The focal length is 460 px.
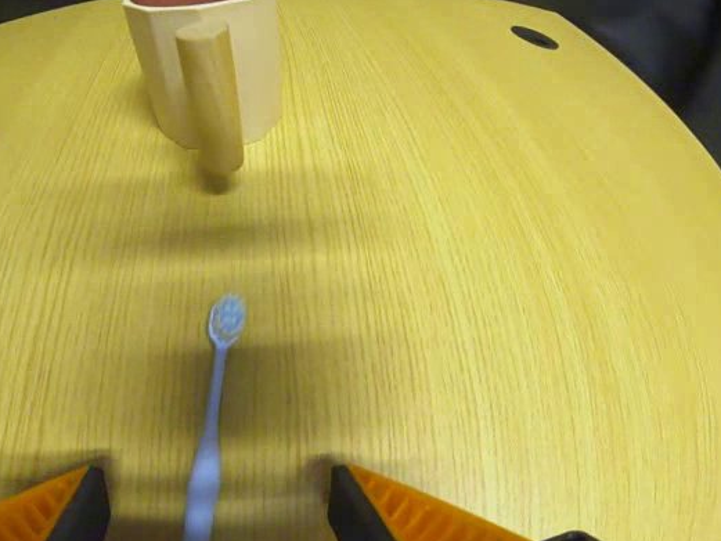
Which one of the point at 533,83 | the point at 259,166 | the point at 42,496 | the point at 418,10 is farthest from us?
the point at 418,10

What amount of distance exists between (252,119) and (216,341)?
13.9cm

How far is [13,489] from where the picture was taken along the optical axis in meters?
0.116

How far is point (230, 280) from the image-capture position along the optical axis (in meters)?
0.188

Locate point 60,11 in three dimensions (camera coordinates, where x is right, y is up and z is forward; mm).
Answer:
(-311, 358, 346)

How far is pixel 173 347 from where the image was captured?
16.6 cm

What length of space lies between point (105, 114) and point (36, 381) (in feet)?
0.666

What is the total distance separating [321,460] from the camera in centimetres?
15.3

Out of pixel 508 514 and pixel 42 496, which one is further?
pixel 508 514

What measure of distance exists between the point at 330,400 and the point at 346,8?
402 millimetres

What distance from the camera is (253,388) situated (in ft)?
0.537

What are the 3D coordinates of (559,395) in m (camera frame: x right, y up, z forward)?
(0.097, -0.061, 0.185)

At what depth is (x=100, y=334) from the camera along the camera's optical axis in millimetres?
162

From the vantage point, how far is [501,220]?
234 millimetres

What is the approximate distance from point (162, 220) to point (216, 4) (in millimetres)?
122

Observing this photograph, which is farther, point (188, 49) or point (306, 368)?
point (306, 368)

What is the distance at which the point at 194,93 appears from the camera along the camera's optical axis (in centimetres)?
15.7
